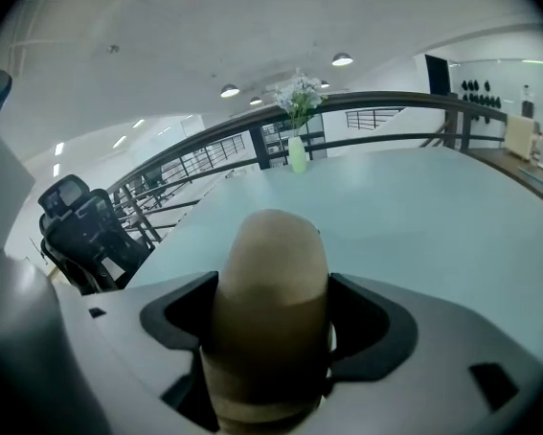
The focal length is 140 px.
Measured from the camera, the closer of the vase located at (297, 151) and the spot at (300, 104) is the spot at (300, 104).
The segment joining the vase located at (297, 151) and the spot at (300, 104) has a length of 15.6cm.
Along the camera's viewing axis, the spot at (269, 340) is 9.0cm out.
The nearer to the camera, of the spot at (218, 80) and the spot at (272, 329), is the spot at (272, 329).
